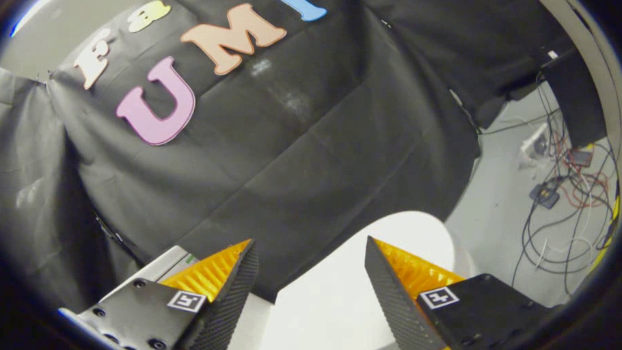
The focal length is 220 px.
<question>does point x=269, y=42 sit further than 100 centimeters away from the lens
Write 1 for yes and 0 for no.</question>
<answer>0</answer>
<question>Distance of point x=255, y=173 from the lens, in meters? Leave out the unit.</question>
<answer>0.693</answer>
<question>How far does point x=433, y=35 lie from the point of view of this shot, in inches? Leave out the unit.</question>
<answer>28.9</answer>
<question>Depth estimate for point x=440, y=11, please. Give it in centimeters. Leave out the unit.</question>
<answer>62.1</answer>
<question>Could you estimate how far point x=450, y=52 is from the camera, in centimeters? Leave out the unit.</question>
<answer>74.6</answer>
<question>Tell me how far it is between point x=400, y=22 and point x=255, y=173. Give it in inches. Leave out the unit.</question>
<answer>40.0</answer>
